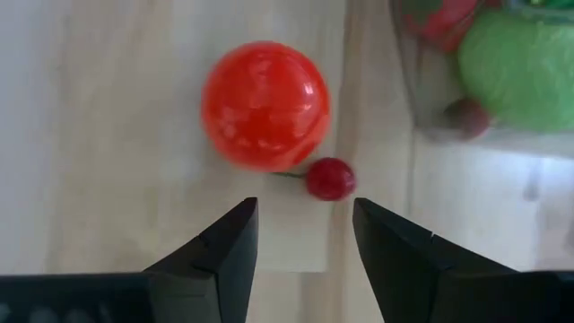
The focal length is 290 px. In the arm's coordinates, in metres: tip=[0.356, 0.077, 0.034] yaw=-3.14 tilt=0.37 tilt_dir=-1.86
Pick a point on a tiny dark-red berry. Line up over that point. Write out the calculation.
Tiny dark-red berry: pixel (330, 178)
Where the gripper would land: (297, 195)
Offset right in the image ≈ 0.013 m
Offset up in the image ≈ 0.010 m
Image right, in the arm's axes = (cos(yaw), sin(yaw)) = (cos(-3.14), sin(-3.14)) = (-1.000, -0.002)
Image up, in the arm's axes = (-sin(yaw), cos(yaw)) = (0.002, -1.000)
Move = offset right × image right + offset up × image up = 0.013 × (-1.000, -0.002) + 0.010 × (0.002, -1.000) = (-0.013, -0.010) m
Goal = tip + move = (0.356, 0.077) + (-0.013, -0.010) = (0.343, 0.067) m
Distance to move = √((-0.013)² + (-0.010)²) = 0.016 m
Already lined up (within 0.02 m)? 0.016 < 0.02, so yes
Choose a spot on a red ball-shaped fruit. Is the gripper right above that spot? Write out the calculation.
Red ball-shaped fruit: pixel (265, 106)
Where the gripper would land: (297, 195)
Offset right in the image ≈ -0.019 m
Offset up in the image ≈ 0.038 m
Image right, in the arm's axes = (cos(yaw), sin(yaw)) = (cos(-3.14), sin(-3.14)) = (-1.000, -0.002)
Image up, in the arm's axes = (-sin(yaw), cos(yaw)) = (0.002, -1.000)
Move = offset right × image right + offset up × image up = -0.019 × (-1.000, -0.002) + 0.038 × (0.002, -1.000) = (0.019, -0.038) m
Goal = tip + move = (0.356, 0.077) + (0.019, -0.038) = (0.375, 0.039) m
Distance to move = √(0.019² + (-0.038)²) = 0.042 m
Lined up (within 0.02 m)? 0.042 ≥ 0.02, so no
